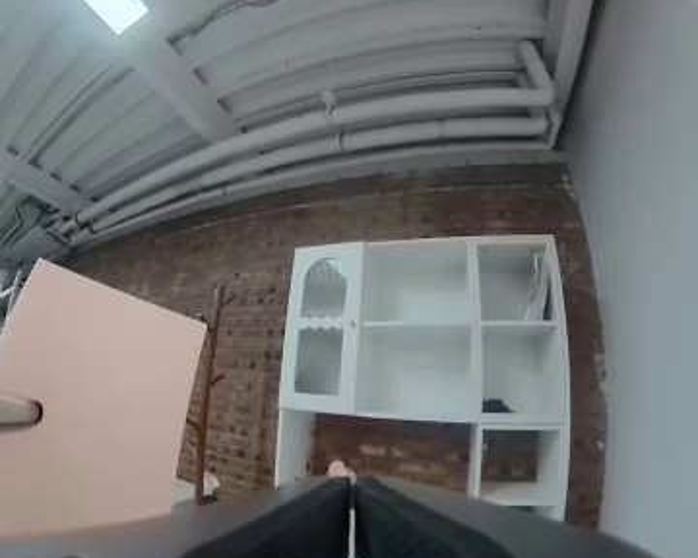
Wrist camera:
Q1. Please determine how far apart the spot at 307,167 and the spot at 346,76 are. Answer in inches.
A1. roughly 21.7 inches

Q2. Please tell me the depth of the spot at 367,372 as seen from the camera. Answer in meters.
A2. roughly 1.070 meters

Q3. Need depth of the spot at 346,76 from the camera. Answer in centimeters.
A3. roughly 150.5 centimeters

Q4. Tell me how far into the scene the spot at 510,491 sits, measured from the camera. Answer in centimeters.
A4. roughly 76.5 centimeters

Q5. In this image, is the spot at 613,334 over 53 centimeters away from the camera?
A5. yes

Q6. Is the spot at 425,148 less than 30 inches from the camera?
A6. no

